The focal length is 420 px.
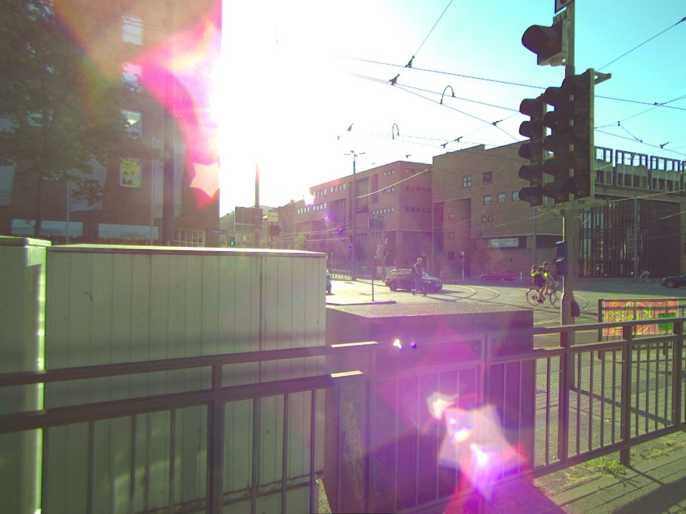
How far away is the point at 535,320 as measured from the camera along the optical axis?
1174 centimetres

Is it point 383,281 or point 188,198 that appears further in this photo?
point 383,281

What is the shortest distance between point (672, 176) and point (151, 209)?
277 ft

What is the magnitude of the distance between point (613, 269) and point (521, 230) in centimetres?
1575

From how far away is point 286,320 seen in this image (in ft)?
37.8

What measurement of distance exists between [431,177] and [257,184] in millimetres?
50469

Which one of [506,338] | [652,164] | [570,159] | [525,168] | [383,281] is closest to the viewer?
[570,159]

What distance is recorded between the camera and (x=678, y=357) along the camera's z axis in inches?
264

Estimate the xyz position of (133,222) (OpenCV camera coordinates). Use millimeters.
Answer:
(-12481, -1980, 25755)

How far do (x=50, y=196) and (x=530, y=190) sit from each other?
1041 inches

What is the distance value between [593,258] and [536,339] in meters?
64.7

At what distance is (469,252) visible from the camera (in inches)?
2523

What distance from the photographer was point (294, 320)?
11.6m

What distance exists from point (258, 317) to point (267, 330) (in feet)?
9.01

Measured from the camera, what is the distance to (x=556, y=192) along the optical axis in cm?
477

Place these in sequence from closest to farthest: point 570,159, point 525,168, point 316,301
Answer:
point 570,159 → point 525,168 → point 316,301

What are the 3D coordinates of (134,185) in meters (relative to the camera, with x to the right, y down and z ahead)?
(-12.45, -4.09, 25.85)

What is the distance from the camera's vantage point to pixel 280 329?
388 inches

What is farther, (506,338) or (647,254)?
(647,254)

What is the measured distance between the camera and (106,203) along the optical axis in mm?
25216

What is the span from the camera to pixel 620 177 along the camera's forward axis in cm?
6708

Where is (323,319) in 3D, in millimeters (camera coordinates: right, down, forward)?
(-540, 1683, 11797)

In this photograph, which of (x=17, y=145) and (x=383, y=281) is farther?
(x=383, y=281)
